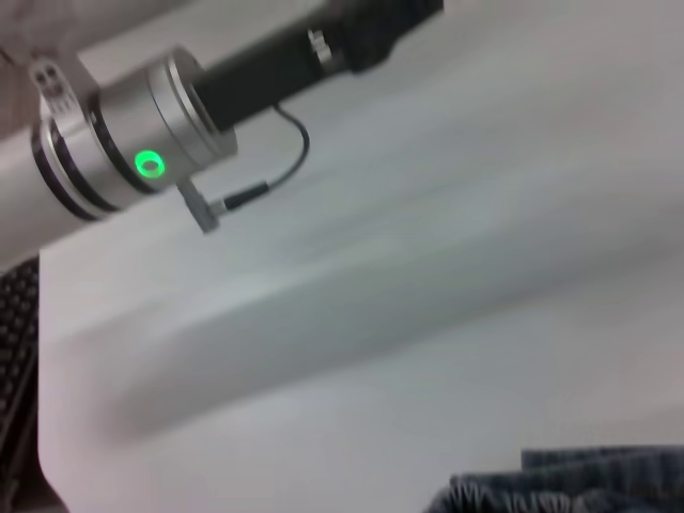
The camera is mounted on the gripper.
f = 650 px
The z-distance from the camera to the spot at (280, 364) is 37.5 cm.
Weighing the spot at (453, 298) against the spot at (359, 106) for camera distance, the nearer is the spot at (453, 298).
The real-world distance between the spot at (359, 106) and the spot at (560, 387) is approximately 24.3 cm.
